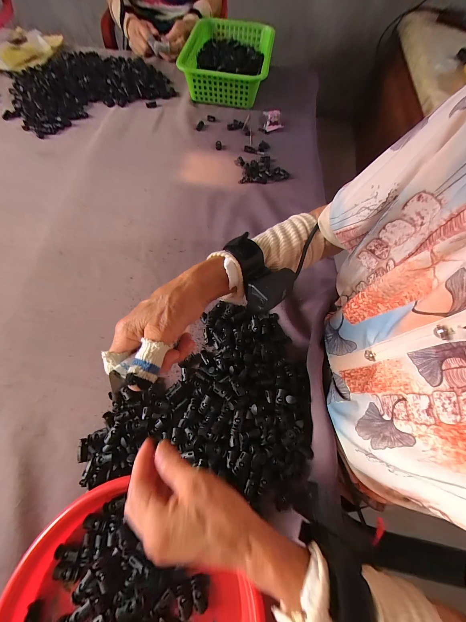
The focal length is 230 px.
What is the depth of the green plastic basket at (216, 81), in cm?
63.4
